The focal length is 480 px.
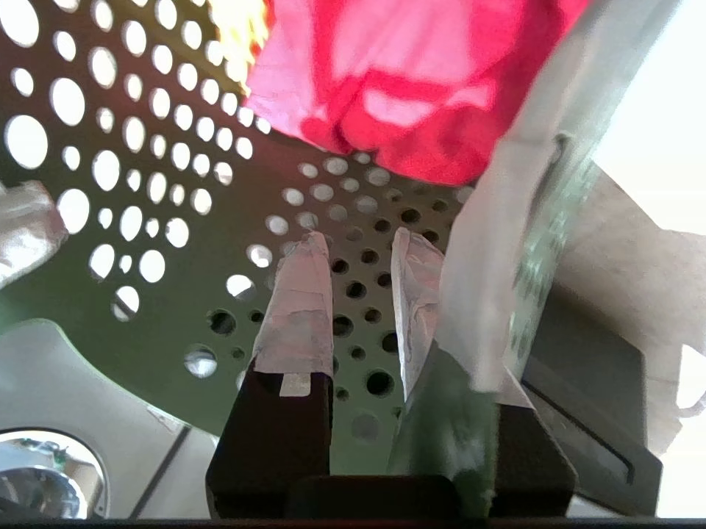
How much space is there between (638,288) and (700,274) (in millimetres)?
51

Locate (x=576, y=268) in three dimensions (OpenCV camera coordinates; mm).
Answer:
(224, 4, 491)

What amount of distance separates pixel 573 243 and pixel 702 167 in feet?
0.41

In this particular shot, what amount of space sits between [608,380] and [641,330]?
0.341ft

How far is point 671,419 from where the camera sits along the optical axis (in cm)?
59.1

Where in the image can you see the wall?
[157, 308]

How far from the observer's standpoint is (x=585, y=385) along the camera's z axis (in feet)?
1.36

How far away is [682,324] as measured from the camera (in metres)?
0.49

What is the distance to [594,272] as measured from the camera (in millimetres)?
485

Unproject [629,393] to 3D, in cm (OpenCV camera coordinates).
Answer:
(25.3, 11.8, 44.9)

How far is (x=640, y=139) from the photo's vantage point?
372 millimetres

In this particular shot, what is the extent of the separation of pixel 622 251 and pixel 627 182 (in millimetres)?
81

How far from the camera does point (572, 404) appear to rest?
1.206ft

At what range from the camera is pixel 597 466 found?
34.5 centimetres

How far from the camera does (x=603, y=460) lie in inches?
13.87
